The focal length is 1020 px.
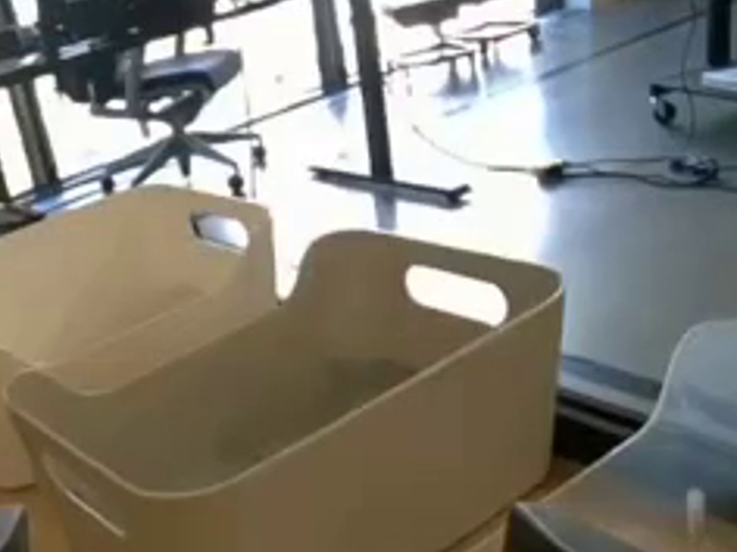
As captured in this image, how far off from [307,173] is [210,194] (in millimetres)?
3038

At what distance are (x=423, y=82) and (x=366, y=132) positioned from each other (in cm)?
97.3

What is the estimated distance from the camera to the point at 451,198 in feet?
10.963

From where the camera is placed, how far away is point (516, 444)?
39.6 cm

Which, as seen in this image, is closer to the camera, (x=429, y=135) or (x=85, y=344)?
(x=85, y=344)

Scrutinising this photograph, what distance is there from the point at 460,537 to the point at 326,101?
145.45 inches

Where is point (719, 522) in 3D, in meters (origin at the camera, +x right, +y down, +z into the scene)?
(0.120, 0.087, 0.374)

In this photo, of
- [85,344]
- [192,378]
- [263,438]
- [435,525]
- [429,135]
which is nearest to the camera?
[435,525]

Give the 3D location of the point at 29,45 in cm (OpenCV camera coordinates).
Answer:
(-88.0, -60.3, 257.8)

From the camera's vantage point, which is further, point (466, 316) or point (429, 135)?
point (429, 135)

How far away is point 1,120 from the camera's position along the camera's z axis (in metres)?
3.456

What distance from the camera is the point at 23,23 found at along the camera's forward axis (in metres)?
2.574

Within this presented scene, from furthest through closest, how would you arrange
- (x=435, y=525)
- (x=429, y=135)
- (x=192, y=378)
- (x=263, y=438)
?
(x=429, y=135), (x=263, y=438), (x=192, y=378), (x=435, y=525)

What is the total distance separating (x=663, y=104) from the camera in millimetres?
3752

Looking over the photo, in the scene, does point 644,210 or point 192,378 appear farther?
point 644,210

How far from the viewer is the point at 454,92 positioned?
14.298 feet

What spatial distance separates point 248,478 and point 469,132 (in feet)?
11.744

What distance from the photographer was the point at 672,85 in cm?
367.8

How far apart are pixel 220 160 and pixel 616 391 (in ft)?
11.028

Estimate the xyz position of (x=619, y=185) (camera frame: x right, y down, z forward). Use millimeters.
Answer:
(735, -264, 3282)

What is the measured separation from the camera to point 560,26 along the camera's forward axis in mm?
5194

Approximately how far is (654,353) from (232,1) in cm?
147.5

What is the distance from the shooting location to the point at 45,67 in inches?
99.38
